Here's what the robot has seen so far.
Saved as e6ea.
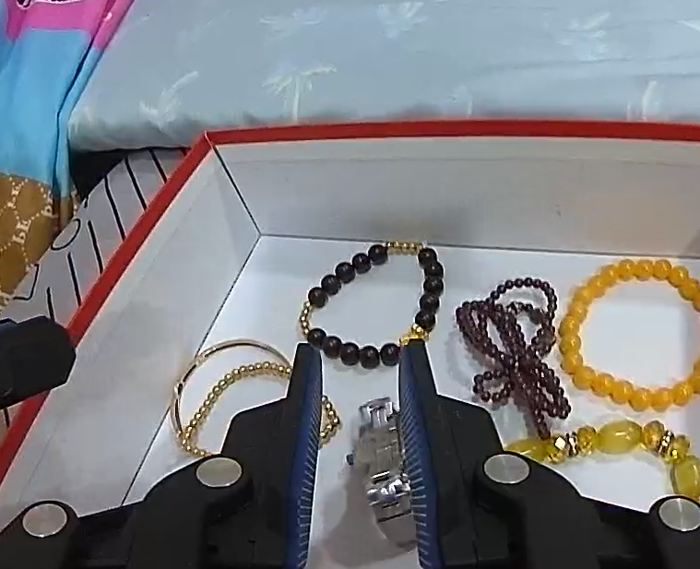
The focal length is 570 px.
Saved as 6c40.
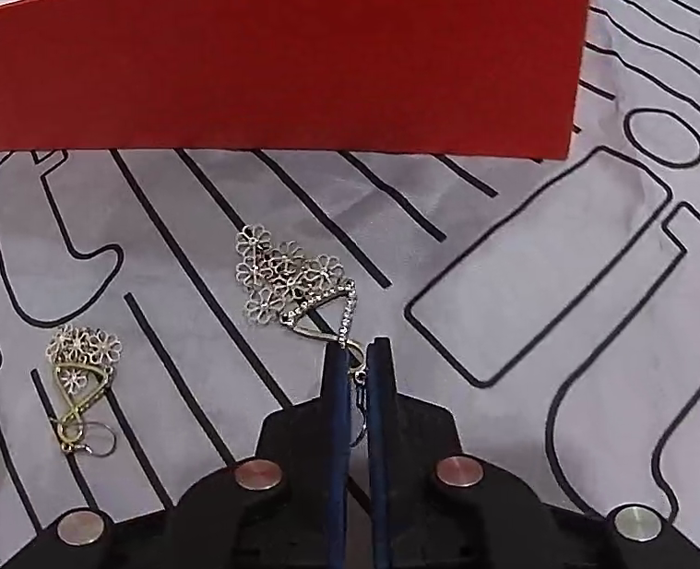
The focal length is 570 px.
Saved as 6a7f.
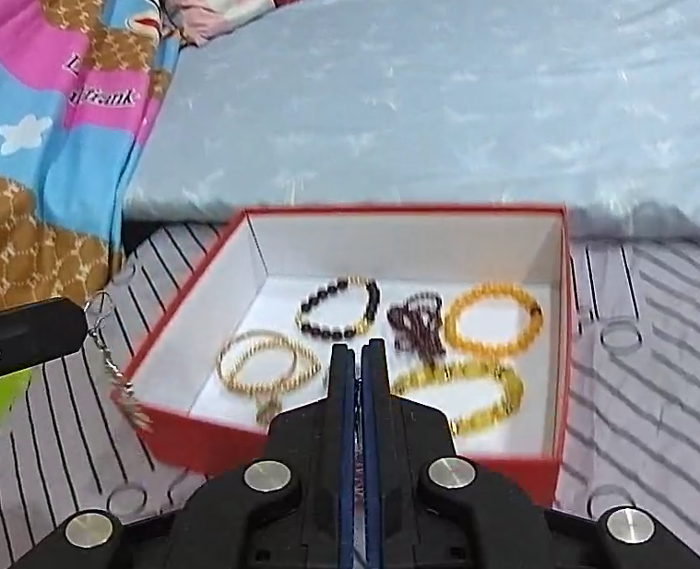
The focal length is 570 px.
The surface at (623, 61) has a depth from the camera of 56 centimeters.
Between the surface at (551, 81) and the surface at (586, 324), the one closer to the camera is the surface at (586, 324).
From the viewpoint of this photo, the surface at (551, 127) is 47 centimeters away.
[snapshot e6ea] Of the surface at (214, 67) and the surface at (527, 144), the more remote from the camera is the surface at (214, 67).
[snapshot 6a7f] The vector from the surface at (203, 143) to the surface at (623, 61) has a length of 48 centimeters.
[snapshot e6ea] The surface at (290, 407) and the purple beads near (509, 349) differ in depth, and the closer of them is the surface at (290, 407).
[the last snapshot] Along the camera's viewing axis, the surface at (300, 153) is 52 centimeters out.
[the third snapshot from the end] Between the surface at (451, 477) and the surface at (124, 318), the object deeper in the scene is the surface at (124, 318).
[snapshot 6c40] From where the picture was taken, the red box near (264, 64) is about 14 centimeters away.
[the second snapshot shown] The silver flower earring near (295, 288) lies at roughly 15 centimeters from the camera.
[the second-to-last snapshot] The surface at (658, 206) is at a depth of 14 centimeters.
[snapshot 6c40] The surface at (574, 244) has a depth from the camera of 14 centimeters.
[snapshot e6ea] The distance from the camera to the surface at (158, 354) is 22 centimeters.
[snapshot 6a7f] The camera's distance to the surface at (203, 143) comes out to 58 centimeters.
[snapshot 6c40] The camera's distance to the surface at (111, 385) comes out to 14 centimeters.
